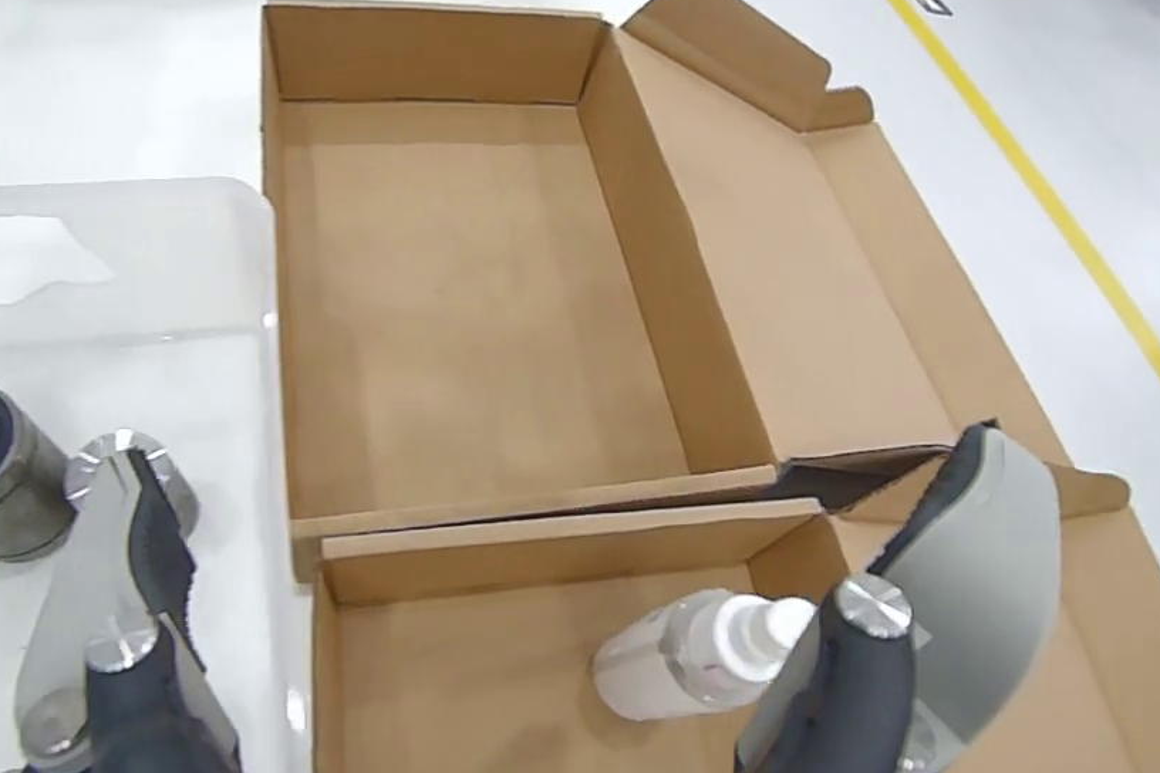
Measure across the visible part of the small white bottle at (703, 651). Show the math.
True span ≈ 4.1 cm
Edge pixels: (696, 591), (712, 714)
Span in pixels = sqrt((712 - 696)^2 + (714 - 591)^2) = 124 px
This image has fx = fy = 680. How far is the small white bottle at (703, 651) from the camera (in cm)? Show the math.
Distance from the camera = focal length * true span / span in pixels = 680 * 4.1 / 124 = 22.5 cm
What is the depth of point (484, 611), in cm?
31.4
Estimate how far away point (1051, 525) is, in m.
0.09
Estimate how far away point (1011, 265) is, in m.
1.48
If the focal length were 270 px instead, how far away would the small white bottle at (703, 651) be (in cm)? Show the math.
Distance from the camera = focal length * true span / span in pixels = 270 * 4.1 / 124 = 8.9 cm
